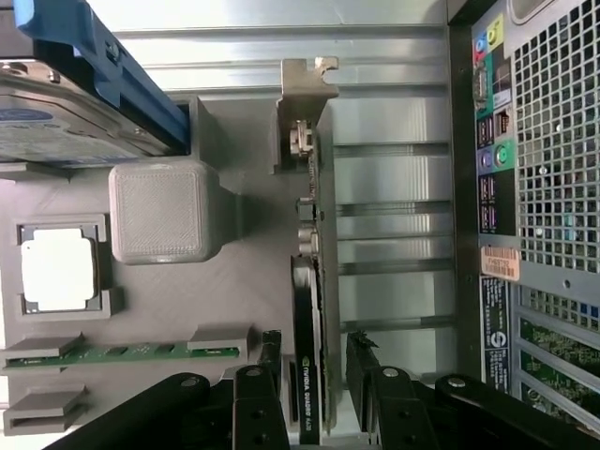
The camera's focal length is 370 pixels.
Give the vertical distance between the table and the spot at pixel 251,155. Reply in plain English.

Its height is 0.0 cm.

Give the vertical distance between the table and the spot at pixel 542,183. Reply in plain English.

It's 7.9 cm up.

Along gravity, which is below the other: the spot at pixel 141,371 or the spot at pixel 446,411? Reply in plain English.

The spot at pixel 141,371 is lower.

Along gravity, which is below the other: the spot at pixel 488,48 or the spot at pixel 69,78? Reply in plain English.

The spot at pixel 488,48 is lower.

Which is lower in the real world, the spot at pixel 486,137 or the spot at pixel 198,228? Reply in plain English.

It's the spot at pixel 486,137.

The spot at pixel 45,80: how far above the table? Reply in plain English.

Its height is 14.2 cm.

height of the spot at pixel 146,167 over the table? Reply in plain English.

Its height is 14.3 cm.

